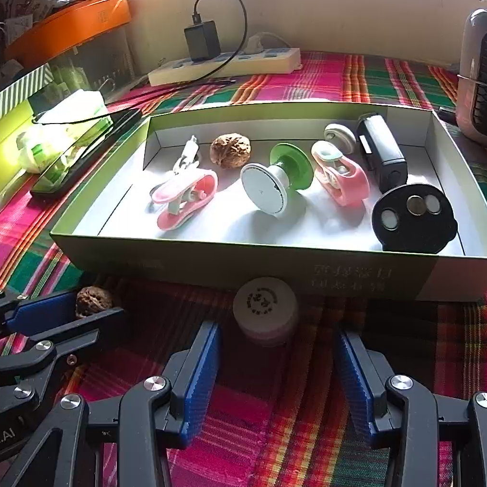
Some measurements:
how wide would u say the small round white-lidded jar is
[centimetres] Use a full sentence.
In reality, the small round white-lidded jar is 2.8 centimeters wide.
